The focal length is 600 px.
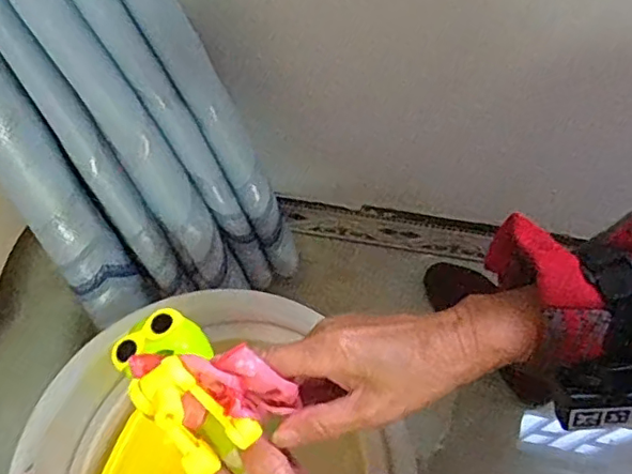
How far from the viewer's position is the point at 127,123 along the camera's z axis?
468mm

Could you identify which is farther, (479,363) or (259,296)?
(259,296)

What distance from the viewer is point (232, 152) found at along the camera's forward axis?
1.851ft

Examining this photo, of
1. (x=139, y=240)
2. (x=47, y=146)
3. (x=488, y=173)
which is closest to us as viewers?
(x=47, y=146)

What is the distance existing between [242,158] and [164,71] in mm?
143

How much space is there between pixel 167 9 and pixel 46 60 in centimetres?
9.3

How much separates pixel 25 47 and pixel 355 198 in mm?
468

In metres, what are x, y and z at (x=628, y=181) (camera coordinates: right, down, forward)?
(0.343, -0.061, 0.654)

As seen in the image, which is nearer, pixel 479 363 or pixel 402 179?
pixel 479 363

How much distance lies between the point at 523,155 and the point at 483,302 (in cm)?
37.8

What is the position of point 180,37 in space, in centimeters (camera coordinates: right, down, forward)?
(-10.2, -15.0, 45.7)

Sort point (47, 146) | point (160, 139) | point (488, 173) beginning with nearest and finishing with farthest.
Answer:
point (47, 146), point (160, 139), point (488, 173)

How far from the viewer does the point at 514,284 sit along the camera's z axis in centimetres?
35.4

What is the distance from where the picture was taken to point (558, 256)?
0.33 m

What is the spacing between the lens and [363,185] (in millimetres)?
746

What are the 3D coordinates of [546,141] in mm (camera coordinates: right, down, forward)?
(246, -101, 636)

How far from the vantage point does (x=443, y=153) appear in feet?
2.23

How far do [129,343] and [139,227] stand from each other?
0.26 metres

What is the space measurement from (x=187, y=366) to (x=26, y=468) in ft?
0.91

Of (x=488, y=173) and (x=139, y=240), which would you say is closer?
(x=139, y=240)

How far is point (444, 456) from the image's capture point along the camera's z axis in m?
0.73

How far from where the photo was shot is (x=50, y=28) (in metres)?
0.38

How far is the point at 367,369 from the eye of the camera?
1.027 ft
